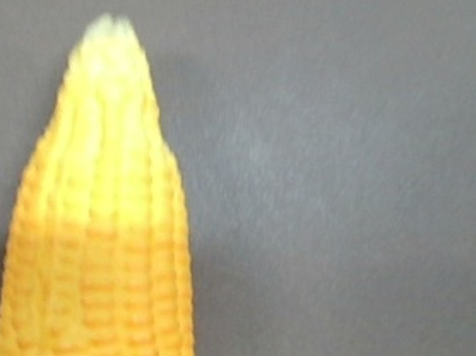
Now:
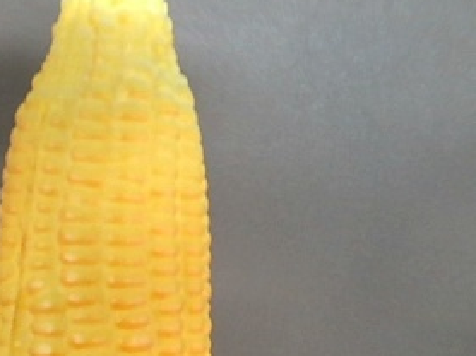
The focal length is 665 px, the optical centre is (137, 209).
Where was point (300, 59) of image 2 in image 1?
out of view
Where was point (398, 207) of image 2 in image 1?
[398, 180]
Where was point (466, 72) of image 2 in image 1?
[455, 6]
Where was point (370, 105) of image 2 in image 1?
[345, 49]
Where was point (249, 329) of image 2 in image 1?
out of view
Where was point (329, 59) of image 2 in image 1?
out of view
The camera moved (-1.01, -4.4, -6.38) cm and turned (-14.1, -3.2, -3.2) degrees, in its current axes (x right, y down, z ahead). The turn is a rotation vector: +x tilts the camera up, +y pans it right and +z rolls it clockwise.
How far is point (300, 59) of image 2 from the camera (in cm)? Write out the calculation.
Same point in image 1: out of view, so can't triangulate
Depth by eye ≈ 21.4 cm
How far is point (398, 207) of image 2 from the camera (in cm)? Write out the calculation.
Same point in image 1: (398, 180)
Lens distortion: small
Corrected for the turn = (398, 180) rotated by (14.1, 3.2, 3.2) degrees = (460, 25)
Parallax in y = 25 - 207 = -182 px
Pixels from centre = 25 - 209 = -184 px
Depth = (focal length * move down - pixels from centre * move ahead) / parallax = (665 * (-4.4) - (-184) * (-6.38)) / (-182) = (-2926 - 1173.92) / (-182) = -4099.92 / (-182) = 22.5 cm
